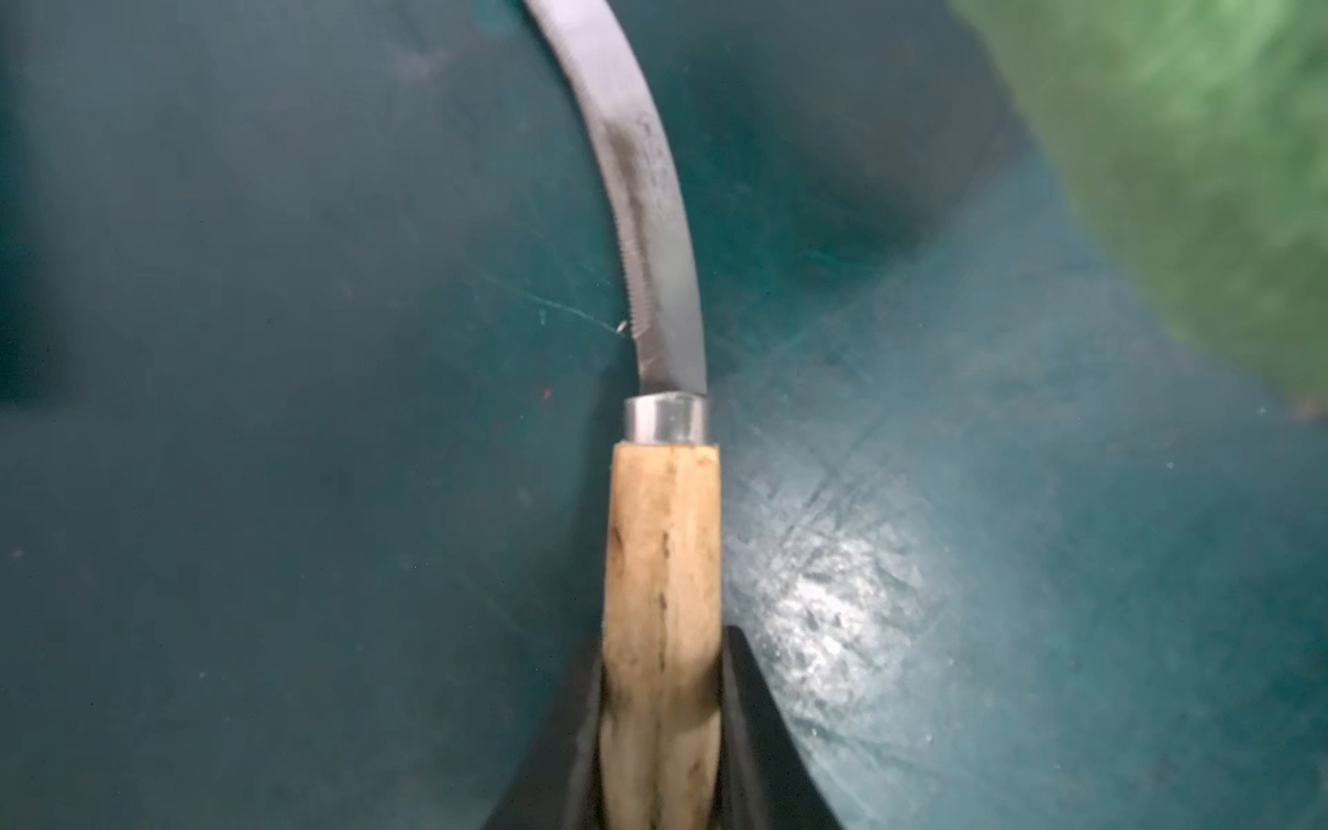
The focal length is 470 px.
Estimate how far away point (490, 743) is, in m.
0.09
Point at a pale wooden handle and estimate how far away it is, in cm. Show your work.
Pixel: (661, 575)
Edges: (603, 636), (720, 640)
Apparent size = √((720 − 603)² + (640 − 636)²) = 117 px
Physical size ≈ 1.9 cm
Distance = focal length × physical size / apparent size = 470 × 1.9 / 117 = 7.6 cm
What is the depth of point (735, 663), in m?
0.07
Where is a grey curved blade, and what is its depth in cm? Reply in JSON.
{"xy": [638, 125], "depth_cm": 9.7}
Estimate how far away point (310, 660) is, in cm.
9.3
